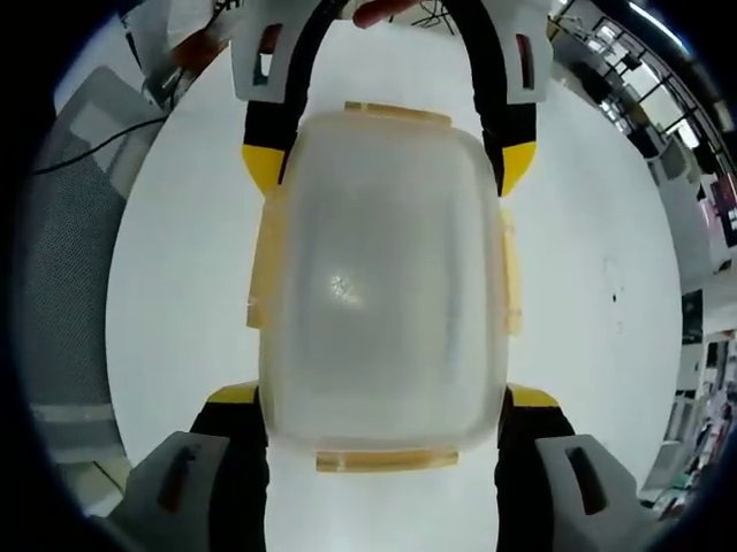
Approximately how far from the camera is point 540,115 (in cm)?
24.2

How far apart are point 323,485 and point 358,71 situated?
0.413 m

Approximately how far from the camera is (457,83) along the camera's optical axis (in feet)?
0.740

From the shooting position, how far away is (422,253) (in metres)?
0.127

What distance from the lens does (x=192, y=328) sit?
0.474ft

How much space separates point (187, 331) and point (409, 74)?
35.6 cm

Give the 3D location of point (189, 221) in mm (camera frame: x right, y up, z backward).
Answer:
(-160, 51, -158)

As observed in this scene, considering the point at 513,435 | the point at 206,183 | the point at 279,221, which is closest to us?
the point at 513,435

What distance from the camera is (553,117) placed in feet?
0.821

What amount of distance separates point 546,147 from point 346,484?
418mm

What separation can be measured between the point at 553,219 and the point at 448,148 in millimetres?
153

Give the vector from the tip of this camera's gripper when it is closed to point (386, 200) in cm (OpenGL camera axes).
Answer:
(-0.6, 10.0, -0.3)

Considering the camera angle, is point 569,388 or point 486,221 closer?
point 486,221

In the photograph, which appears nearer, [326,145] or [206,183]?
[326,145]

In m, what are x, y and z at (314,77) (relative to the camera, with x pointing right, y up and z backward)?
(-0.072, 0.234, -0.200)

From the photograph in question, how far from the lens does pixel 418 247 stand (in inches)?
5.04

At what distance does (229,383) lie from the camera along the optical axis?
14.2 cm

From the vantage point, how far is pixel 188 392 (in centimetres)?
13.4

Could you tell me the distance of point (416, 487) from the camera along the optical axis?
0.142 meters

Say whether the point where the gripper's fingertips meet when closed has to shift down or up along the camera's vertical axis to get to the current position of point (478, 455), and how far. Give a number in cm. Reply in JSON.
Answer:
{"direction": "down", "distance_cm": 9.0}

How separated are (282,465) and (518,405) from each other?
0.166 meters

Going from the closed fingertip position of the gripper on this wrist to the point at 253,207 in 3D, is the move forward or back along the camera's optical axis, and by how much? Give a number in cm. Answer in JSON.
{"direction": "forward", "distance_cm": 3.8}

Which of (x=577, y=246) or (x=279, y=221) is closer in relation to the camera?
(x=279, y=221)

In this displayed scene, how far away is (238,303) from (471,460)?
0.723ft

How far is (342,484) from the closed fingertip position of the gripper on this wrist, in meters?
0.108

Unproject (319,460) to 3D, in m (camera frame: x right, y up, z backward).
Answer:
(-0.030, -0.092, -0.097)

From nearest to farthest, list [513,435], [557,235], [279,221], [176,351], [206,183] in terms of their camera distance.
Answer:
[513,435] → [279,221] → [176,351] → [206,183] → [557,235]
